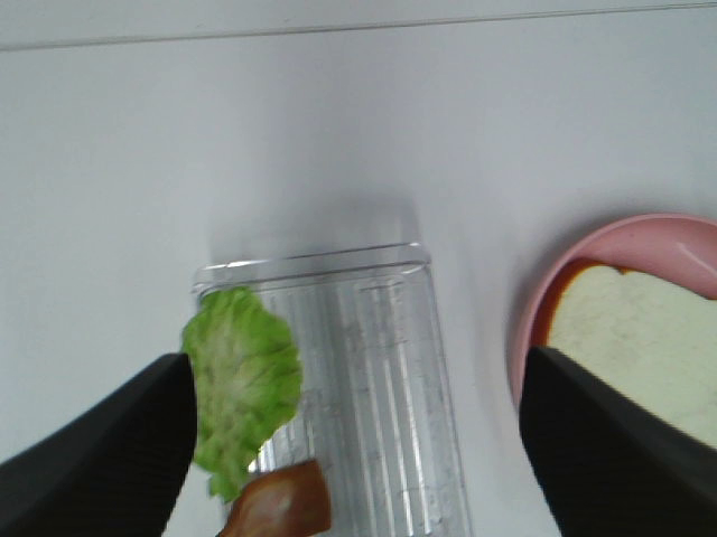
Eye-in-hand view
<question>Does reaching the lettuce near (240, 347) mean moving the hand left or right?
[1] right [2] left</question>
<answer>[2] left</answer>
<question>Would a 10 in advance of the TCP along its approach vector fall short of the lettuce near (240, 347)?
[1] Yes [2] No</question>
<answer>[2] No</answer>
